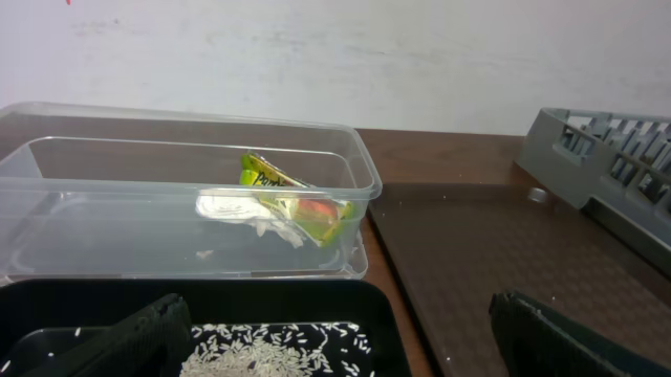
Prompt: On which side, left or right, of the fingers is the black tray near [47, 307]?
Response: left

Prompt: Tell me the along-axis distance from the gripper's tips to the black tray near [47, 307]. [millimeters] Just the number.
Response: 102

